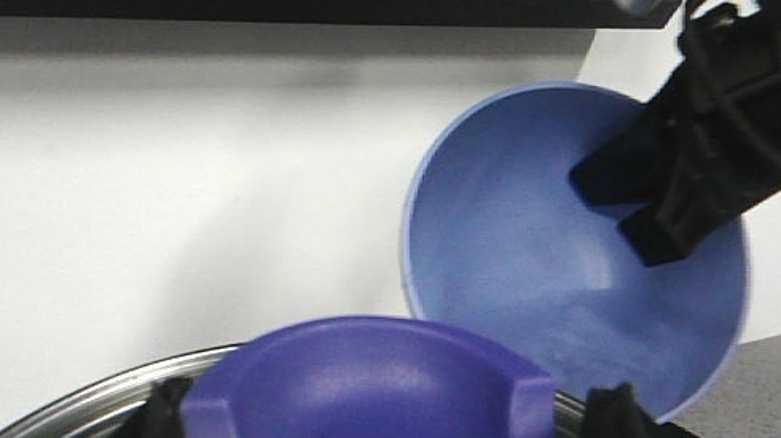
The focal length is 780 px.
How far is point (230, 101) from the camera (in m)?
0.467
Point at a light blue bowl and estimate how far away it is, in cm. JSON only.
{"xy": [512, 263], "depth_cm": 34.9}
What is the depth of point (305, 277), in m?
0.524
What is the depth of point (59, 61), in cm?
42.0
